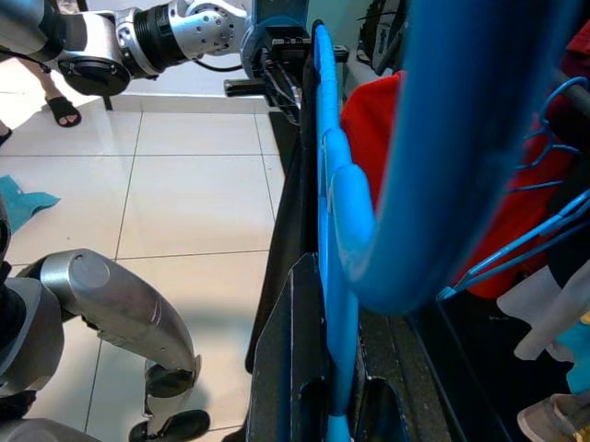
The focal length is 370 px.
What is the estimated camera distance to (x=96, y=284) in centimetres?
48.5

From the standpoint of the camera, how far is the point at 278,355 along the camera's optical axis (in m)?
0.068

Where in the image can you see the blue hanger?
(336, 238)

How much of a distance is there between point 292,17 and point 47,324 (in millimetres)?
406

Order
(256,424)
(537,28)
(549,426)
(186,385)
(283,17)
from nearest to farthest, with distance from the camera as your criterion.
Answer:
1. (537,28)
2. (256,424)
3. (283,17)
4. (549,426)
5. (186,385)

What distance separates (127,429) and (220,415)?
0.690ft

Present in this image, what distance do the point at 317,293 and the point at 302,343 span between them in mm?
13

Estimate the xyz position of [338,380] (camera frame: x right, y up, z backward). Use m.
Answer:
(0.009, -0.031, -0.068)

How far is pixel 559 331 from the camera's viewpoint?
48.4 centimetres

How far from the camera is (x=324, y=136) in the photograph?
0.089 m

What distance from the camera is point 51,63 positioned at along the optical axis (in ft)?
1.164

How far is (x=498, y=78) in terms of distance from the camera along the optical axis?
4.0cm

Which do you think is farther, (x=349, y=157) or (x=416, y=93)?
(x=349, y=157)

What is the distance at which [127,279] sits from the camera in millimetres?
530

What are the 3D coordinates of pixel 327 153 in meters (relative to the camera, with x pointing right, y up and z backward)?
(0.009, 0.013, -0.083)

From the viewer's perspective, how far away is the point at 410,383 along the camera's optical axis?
63mm

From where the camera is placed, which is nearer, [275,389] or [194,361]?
[275,389]
